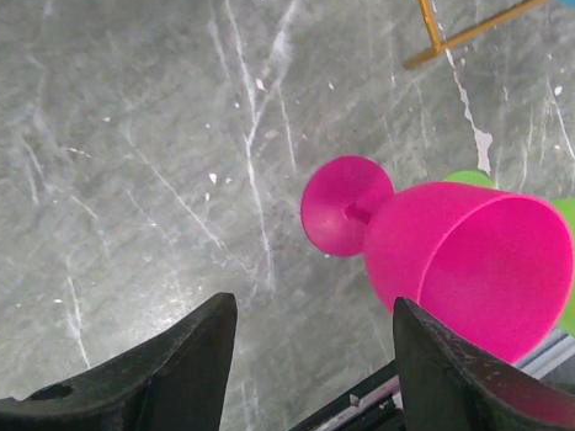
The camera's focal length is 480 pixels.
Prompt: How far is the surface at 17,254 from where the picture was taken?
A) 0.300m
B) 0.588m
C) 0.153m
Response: A

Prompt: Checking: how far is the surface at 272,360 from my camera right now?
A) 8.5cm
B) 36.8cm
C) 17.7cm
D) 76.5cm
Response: B

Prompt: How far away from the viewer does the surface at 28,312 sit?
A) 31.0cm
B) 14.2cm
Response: A

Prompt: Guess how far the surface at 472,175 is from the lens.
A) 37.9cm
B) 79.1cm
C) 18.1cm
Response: A

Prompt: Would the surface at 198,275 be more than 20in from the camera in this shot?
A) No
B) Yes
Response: A

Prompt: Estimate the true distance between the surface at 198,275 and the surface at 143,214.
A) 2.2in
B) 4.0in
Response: A

